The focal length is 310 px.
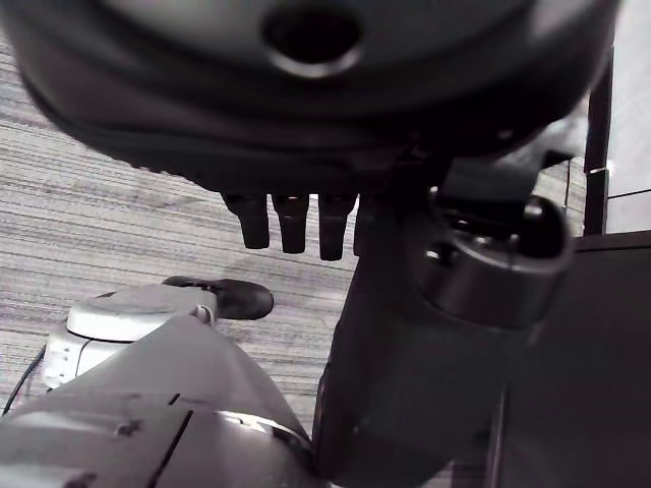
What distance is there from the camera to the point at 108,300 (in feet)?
0.850

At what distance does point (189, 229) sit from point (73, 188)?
0.189m

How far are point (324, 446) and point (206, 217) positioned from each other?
51.2 cm

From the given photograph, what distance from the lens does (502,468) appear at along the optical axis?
42.0cm

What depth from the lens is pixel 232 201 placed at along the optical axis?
10.7 centimetres

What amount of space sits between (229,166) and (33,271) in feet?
2.003

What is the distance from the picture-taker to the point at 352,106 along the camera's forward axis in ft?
0.167

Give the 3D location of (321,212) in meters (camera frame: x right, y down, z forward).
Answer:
(-0.002, -0.018, 0.132)

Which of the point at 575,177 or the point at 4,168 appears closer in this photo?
the point at 4,168

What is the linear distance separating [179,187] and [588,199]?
91.8cm

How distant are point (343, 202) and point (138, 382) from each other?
106 millimetres

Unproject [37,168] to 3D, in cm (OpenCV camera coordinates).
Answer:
(-46.7, -13.9, 49.1)

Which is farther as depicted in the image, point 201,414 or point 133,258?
point 133,258

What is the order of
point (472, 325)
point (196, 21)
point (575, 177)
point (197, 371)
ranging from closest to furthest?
1. point (196, 21)
2. point (472, 325)
3. point (197, 371)
4. point (575, 177)

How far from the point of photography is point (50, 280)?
48.9 centimetres

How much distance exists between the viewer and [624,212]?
2.230 ft

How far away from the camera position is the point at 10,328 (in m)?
0.469

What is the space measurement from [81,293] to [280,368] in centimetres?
35.3

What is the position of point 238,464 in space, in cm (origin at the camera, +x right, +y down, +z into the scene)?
(-2.7, 6.4, 9.3)

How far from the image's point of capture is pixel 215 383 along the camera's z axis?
0.425 ft

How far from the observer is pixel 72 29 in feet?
0.145

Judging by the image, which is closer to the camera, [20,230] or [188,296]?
[188,296]

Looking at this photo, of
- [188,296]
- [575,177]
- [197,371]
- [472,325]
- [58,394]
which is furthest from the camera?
[575,177]
